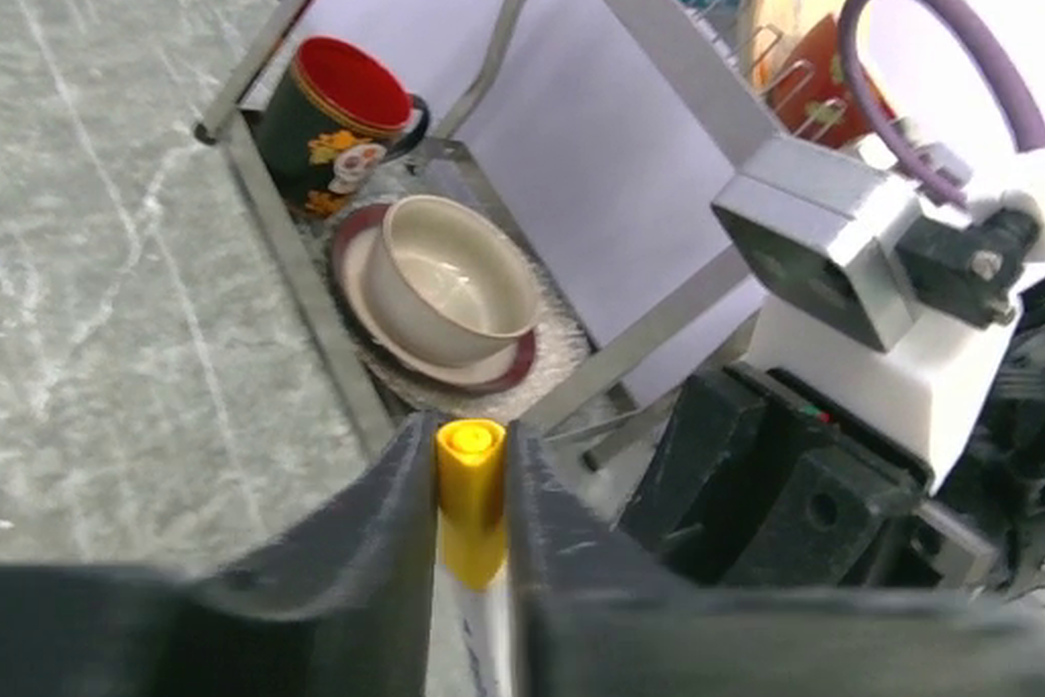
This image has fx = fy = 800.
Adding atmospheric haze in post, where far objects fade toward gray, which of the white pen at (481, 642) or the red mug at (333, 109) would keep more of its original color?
The white pen.
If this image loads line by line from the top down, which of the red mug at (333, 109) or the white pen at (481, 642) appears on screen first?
The red mug.
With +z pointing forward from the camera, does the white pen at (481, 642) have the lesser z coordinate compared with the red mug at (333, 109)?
Yes.
